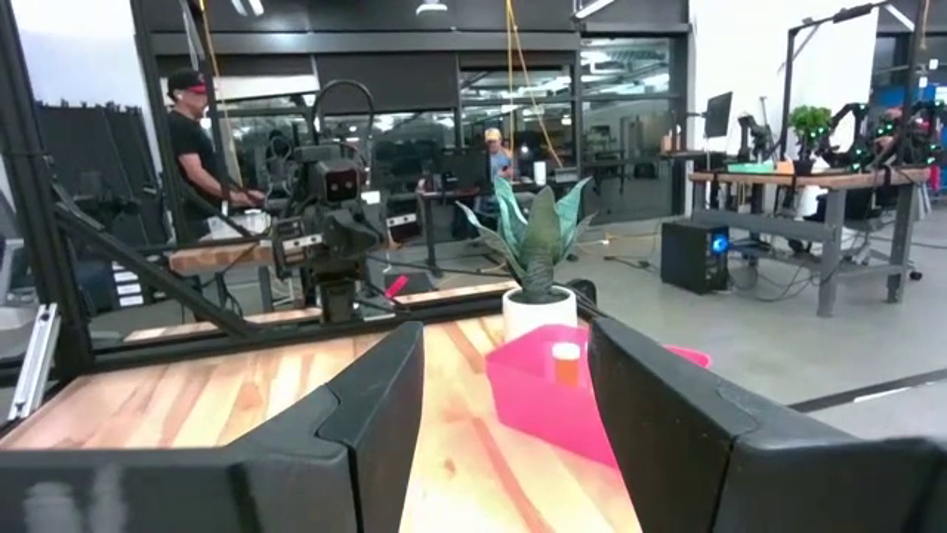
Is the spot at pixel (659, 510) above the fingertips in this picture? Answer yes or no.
No.
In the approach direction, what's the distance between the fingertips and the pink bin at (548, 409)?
Something like 26.5cm.
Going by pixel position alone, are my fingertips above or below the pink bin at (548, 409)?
The fingertips appear above the pink bin at (548, 409) in the photo.
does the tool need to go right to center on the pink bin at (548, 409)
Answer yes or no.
Yes
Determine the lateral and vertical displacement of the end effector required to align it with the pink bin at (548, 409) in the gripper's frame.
Move 5.8cm to the right and 21.8cm down.
